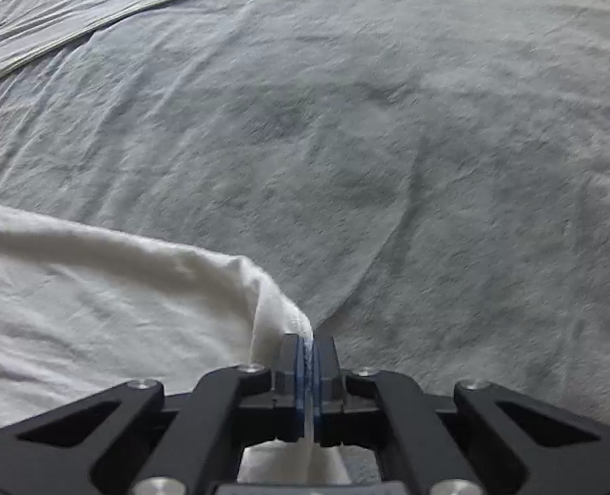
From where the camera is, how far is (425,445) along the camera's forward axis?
69 mm

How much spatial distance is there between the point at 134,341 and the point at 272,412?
0.390 feet

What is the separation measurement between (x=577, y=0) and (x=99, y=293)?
360 millimetres

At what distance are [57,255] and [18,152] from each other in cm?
10.8

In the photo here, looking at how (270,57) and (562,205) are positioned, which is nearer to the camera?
(562,205)

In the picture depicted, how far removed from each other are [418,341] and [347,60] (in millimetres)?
175

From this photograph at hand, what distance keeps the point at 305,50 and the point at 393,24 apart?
2.36 inches

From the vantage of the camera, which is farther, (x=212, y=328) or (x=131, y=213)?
(x=131, y=213)

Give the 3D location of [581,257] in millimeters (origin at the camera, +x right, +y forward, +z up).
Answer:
(112, 183, -5)

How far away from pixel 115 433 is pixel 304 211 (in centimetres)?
15.9

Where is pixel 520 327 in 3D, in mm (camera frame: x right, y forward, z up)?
(78, 172, -30)

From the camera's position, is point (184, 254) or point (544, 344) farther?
point (184, 254)

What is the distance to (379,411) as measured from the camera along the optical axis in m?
0.09

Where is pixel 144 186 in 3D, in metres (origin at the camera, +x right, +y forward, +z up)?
(-0.081, 0.246, 0.031)

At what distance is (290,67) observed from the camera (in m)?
0.28

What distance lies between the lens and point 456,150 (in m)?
0.23

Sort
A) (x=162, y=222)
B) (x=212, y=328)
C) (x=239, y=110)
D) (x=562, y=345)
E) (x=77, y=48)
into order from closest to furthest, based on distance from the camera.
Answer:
(x=562, y=345) < (x=212, y=328) < (x=162, y=222) < (x=239, y=110) < (x=77, y=48)

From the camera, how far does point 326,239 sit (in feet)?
0.69

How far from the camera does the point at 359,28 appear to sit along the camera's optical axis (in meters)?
0.30

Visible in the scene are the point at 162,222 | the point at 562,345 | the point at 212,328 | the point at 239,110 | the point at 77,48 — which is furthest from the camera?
the point at 77,48

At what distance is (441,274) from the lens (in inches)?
7.47

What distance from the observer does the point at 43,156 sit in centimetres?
27.6

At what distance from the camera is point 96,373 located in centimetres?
18.8
